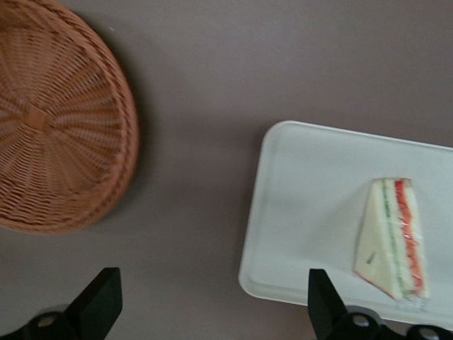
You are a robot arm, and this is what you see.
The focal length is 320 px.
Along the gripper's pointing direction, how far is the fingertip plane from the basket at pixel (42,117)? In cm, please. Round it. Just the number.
27
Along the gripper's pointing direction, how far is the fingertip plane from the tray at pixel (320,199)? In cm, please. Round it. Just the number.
26
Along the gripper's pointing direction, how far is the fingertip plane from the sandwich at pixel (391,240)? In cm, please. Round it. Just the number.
20
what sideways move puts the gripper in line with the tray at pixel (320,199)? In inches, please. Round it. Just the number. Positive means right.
5
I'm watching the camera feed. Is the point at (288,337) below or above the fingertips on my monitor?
below
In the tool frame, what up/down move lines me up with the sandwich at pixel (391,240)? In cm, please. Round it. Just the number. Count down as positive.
6
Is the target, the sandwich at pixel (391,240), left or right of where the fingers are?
right
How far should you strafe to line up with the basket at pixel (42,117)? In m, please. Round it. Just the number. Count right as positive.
-0.25
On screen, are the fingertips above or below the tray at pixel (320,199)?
below
